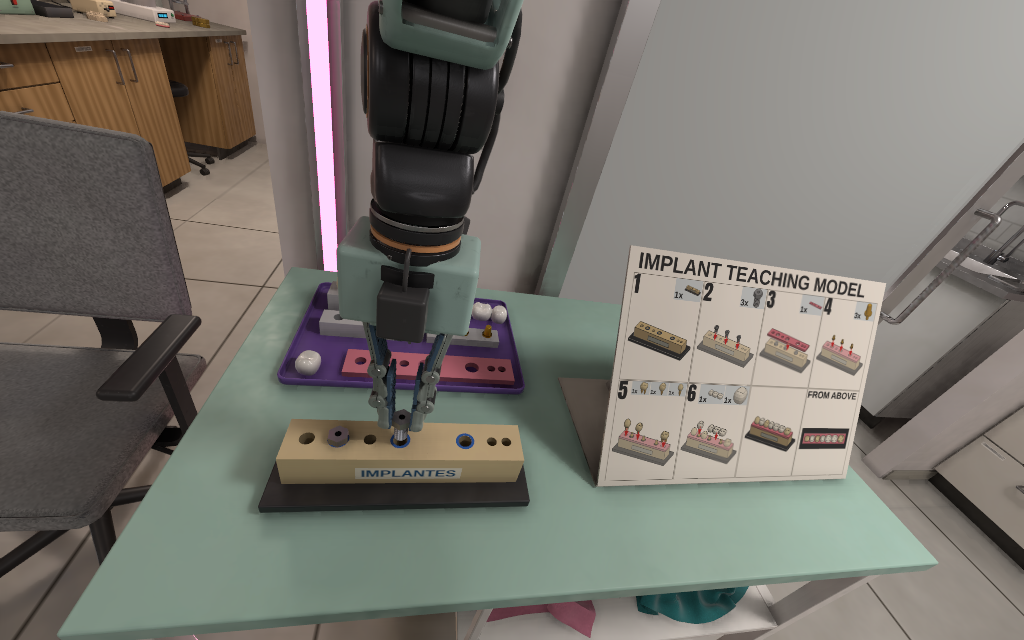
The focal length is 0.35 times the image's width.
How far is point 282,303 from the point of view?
2.085 ft

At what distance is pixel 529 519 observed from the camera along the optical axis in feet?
1.426

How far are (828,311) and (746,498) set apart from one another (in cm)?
28.5

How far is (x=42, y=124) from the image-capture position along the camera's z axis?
0.703 meters

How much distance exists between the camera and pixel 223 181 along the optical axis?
2861mm

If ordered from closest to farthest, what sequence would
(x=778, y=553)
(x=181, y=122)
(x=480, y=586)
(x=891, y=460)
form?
1. (x=480, y=586)
2. (x=778, y=553)
3. (x=891, y=460)
4. (x=181, y=122)

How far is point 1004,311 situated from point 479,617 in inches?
100.96

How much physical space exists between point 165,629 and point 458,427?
0.281 meters

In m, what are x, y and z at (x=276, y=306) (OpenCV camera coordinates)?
(-0.384, -0.022, 0.626)

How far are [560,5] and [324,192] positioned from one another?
49.4 centimetres

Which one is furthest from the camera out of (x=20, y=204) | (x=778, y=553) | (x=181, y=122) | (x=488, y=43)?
(x=181, y=122)

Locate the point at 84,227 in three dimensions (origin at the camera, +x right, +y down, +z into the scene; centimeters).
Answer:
(-88.5, -19.2, 79.6)

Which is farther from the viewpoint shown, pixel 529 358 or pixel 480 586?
pixel 529 358

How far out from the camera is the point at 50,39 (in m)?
1.574

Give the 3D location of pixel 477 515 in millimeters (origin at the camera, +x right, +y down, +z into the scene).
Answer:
(-38, 216, 425)

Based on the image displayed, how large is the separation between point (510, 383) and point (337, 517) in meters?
0.286

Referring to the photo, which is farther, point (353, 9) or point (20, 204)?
point (20, 204)

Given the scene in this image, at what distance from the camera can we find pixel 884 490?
179.5cm

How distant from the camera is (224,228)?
235.0cm

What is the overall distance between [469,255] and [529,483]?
0.318 meters

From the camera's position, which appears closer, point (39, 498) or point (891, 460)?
point (39, 498)

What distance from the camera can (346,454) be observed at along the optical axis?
387mm

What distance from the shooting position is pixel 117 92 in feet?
6.487
